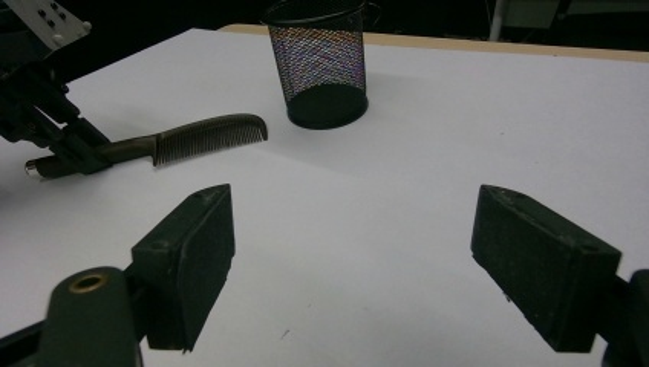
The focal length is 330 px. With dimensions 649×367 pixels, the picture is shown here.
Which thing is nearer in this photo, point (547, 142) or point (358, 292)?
point (358, 292)

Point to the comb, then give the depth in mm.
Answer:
(204, 138), 317 mm

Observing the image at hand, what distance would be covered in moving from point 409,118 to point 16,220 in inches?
13.65

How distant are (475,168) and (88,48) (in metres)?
1.334

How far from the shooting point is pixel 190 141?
31.6cm

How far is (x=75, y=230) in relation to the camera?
0.254m

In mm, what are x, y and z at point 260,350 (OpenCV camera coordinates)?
(-32, 86, 168)

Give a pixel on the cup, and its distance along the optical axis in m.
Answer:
(317, 63), 0.272 m

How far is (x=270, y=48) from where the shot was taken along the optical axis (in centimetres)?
49.8

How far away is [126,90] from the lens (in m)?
0.449

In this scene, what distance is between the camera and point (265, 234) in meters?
0.226

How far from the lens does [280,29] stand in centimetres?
26.1

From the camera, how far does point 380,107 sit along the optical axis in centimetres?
33.0

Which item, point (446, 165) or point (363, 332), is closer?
point (363, 332)

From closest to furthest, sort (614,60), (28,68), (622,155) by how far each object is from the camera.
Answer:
(622,155)
(28,68)
(614,60)

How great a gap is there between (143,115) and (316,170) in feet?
0.808

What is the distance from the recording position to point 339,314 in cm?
17.7

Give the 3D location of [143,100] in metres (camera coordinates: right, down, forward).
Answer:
(-0.229, -0.105, 0.420)

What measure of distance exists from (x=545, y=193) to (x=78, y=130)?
1.252 feet
